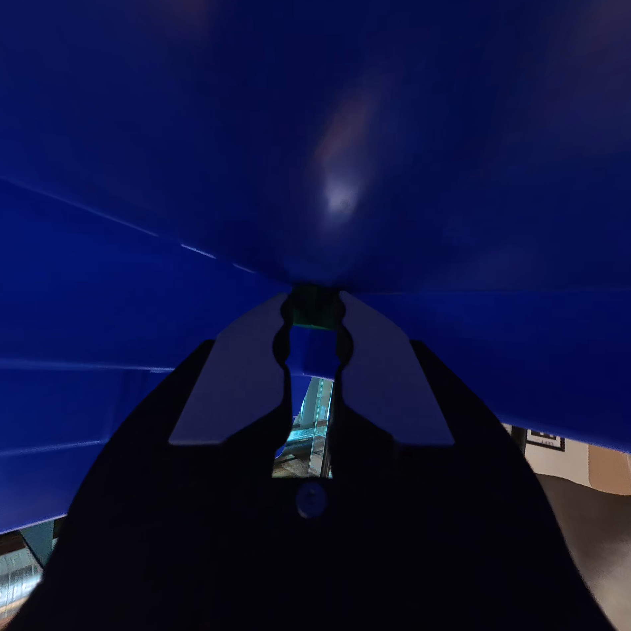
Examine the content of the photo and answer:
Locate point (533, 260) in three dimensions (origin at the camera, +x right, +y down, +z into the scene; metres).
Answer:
(0.059, -0.015, 0.072)

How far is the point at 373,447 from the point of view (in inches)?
2.63

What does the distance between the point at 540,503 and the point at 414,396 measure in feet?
0.101

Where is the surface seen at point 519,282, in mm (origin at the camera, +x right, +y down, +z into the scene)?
(67, -11, 87)

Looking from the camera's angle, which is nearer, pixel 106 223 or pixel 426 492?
pixel 426 492

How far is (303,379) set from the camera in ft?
0.524

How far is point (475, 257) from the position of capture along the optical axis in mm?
76

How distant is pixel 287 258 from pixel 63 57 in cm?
7.0

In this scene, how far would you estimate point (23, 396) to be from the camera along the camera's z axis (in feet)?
0.249

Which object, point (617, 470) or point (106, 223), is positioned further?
point (617, 470)

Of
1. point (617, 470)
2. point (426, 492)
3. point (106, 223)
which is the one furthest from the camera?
point (617, 470)

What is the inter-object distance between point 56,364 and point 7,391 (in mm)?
12

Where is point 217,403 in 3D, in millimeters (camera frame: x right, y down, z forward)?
(-26, 24, 71)

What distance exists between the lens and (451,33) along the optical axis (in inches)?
1.07

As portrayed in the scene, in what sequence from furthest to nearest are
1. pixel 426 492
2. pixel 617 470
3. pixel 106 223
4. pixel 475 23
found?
pixel 617 470, pixel 106 223, pixel 426 492, pixel 475 23

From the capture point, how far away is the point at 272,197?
0.063 metres

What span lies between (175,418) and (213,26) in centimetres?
7.4

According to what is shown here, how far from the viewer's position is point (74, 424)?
0.085 metres

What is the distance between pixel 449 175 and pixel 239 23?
37 millimetres

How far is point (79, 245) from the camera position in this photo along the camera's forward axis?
80mm

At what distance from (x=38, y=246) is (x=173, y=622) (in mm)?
92

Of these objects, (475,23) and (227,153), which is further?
(227,153)

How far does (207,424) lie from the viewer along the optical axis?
66 millimetres
